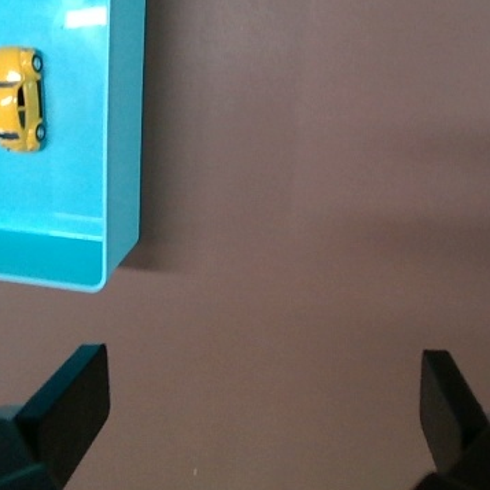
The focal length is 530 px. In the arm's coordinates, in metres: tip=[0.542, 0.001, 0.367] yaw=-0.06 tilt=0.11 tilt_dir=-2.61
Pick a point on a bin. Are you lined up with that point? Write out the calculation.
Bin: at (126, 91)
Going straight down, the gripper lands at: (323, 184)
Error right in the picture ≈ -0.175 m
Error up in the picture ≈ 0.097 m
Picture right, in the arm's axes = (cos(yaw), sin(yaw)) = (cos(-0.06), sin(-0.06)) = (0.998, -0.060)
Picture up, in the arm's axes = (-sin(yaw), cos(yaw)) = (0.060, 0.998)
Move = error right · picture right + error up · picture up = -0.175 · (0.998, -0.060) + 0.097 · (0.060, 0.998) = (-0.169, 0.107) m
Goal = tip + move = (0.542, 0.001) + (-0.169, 0.107) = (0.373, 0.108) m
Distance to move = √((-0.169)² + 0.107²) = 0.200 m
Lined up (within 0.02 m)? 0.200 ≥ 0.02, so no
